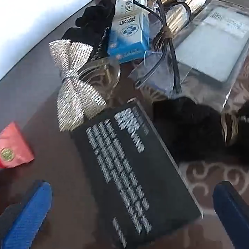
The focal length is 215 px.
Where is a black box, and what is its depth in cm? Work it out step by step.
Pixel: (134, 173)
Edges: (92, 194), (169, 155)
Apparent size = √((169 − 92)² + (194 − 155)²) = 86 px
Actual size ≈ 5.8 cm
Depth = focal length × actual size / apparent size = 215 × 5.8 / 86 = 14.5 cm
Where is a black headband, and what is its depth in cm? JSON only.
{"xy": [167, 48], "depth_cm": 19.9}
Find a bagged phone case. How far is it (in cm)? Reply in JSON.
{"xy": [218, 45], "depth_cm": 22.9}
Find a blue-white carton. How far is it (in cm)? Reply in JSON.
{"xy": [130, 30], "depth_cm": 22.7}
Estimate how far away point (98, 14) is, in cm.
23.5
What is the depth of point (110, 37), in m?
0.235
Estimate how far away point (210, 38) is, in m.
0.237
